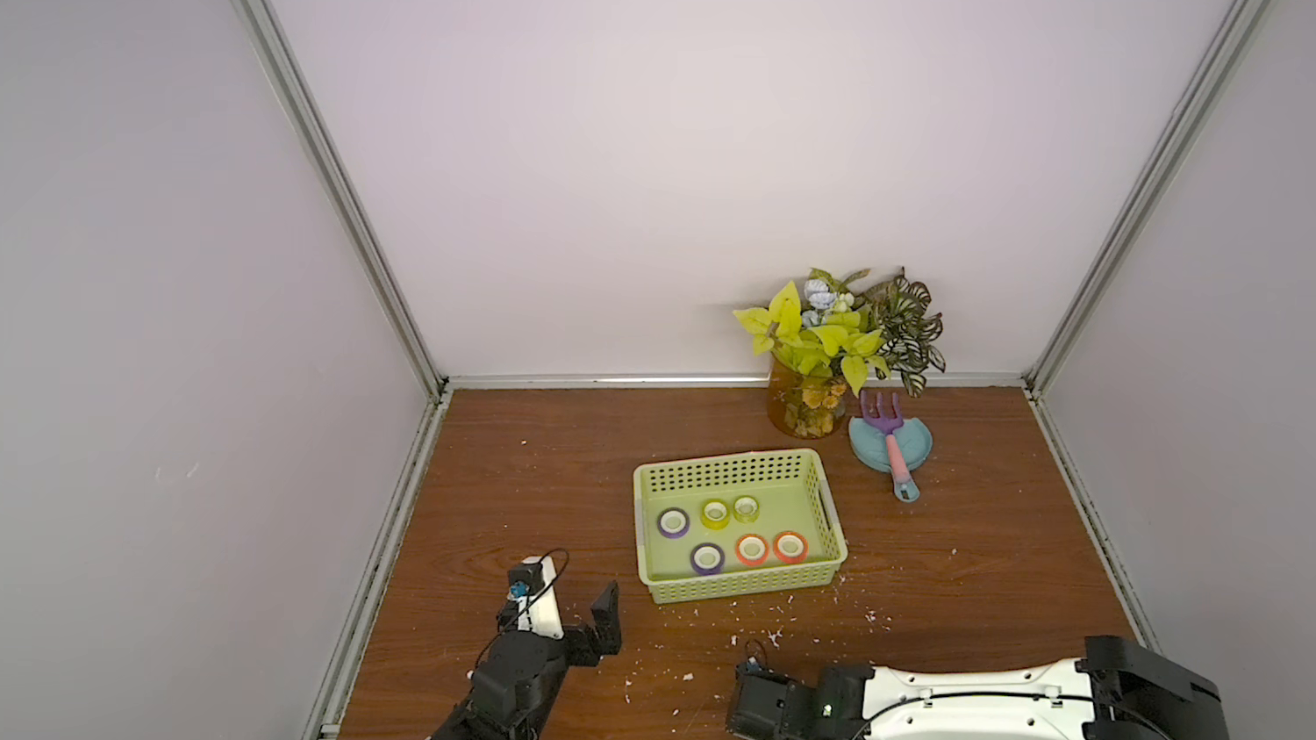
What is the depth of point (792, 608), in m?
0.940
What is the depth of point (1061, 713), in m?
0.451
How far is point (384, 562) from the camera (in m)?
1.025
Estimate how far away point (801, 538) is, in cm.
100.5
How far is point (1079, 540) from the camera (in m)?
1.030
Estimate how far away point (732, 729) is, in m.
0.627
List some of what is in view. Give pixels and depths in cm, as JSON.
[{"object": "yellow tape roll", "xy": [715, 513], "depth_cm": 103.3}, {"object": "green perforated storage basket", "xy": [705, 529], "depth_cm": 102.0}, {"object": "amber vase with flowers", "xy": [821, 337], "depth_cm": 93.5}, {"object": "purple pink toy rake", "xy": [890, 420], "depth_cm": 116.6}]
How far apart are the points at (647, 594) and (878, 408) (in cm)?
56.7
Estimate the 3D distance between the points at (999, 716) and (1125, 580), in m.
0.708
